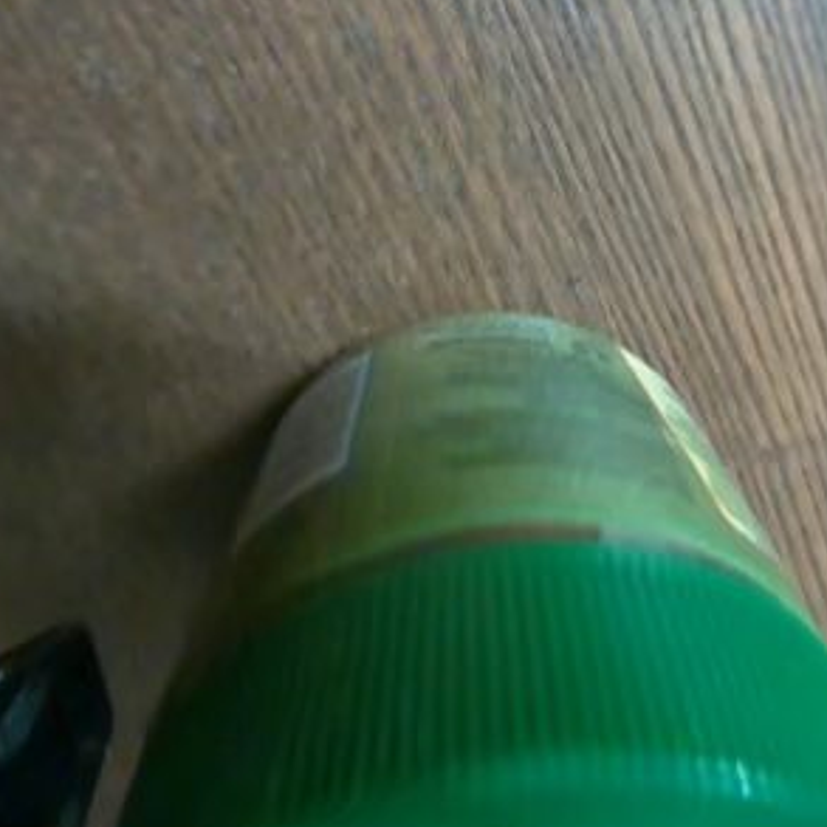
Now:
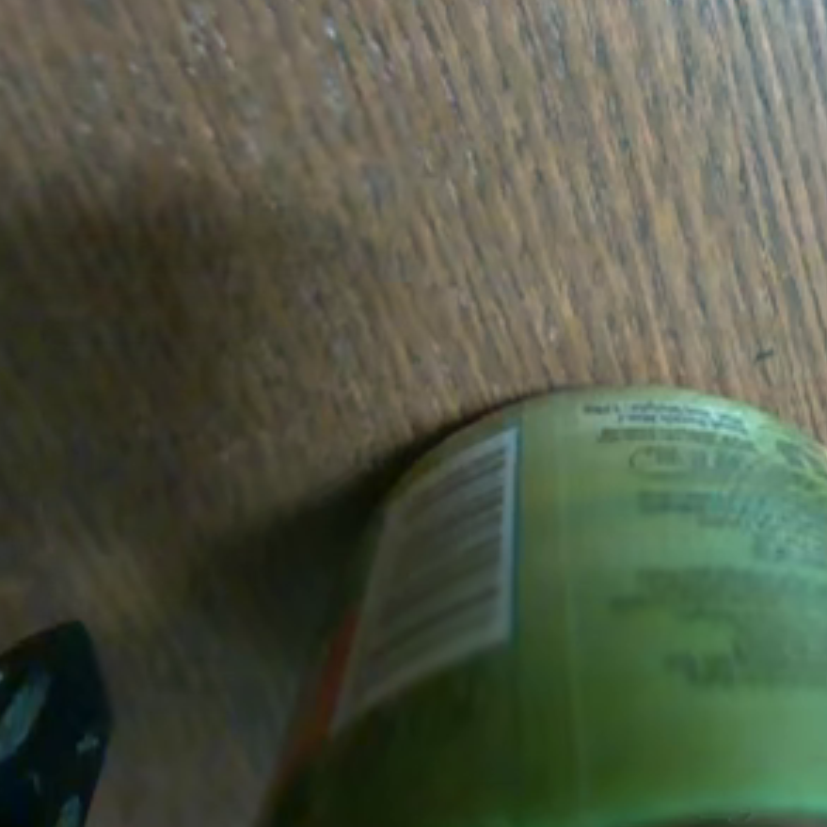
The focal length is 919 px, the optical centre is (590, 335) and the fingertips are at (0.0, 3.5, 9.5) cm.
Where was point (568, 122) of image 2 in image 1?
[391, 113]
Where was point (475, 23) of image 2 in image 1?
[307, 43]
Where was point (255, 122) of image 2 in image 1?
[145, 135]
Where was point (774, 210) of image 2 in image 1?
[562, 166]
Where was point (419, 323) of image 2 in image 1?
[294, 282]
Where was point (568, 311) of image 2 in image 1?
[412, 261]
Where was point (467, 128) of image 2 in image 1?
[312, 125]
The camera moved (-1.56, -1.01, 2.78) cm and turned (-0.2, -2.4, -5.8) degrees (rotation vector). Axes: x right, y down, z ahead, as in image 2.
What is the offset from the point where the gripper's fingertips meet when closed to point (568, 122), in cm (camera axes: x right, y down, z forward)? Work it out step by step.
Match in image 1: (391, 113)
Lens distortion: small
Corrected for the turn = (391, 113) rotated by (0.2, 2.4, 5.8) degrees = (454, 94)
Disparity in x = 454 - 568 = -114 px
Pixels from centre = 454 - 590 = -136 px
Depth = (focal length × move right - pixels from centre × move ahead) / disparity = (919 × (-1.56) - (-136) × 2.78) / (-114) = (-1433.64 - (-378.08)) / (-114) = -1055.56 / (-114) = 9.3 cm
Right of the camera = (x - centre x) × depth / focal length = (568 - 590) × 9.3 / 919 = -0.2 cm
Down from the camera = (y - centre y) × depth / focal length = (122 - 335) × 9.3 / 919 = -2.2 cm
From the fingertips = (right, down, depth) - fingertips = (-0.2, -2.2, 9.3) - (0.0, 3.5, 9.5) = (-0.2, -5.7, -0.2) cm
If I closed now, would that point be between the fingertips? no
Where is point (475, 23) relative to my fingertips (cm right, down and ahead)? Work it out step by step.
Match in image 1: (307, 43)
Lens distortion: small
Corrected for the turn = (307, 43) rotated by (0.2, 2.4, 5.8) degrees = (379, 18)
Disparity in x = 379 - 475 = -96 px
Pixels from centre = 379 - 590 = -211 px
Depth = (focal length × move right - pixels from centre × move ahead) / disparity = (919 × (-1.56) - (-211) × 2.78) / (-96) = (-1433.64 - (-586.58)) / (-96) = -847.06 / (-96) = 8.8 cm
Right of the camera = (x - centre x) × depth / focal length = (475 - 590) × 8.8 / 919 = -1.1 cm
Down from the camera = (y - centre y) × depth / focal length = (23 - 335) × 8.8 / 919 = -3.0 cm
From the fingertips = (right, down, depth) - fingertips = (-1.1, -3.0, 8.8) - (0.0, 3.5, 9.5) = (-1.1, -6.5, -0.7) cm
If I closed now, would that point be between the fingertips? no
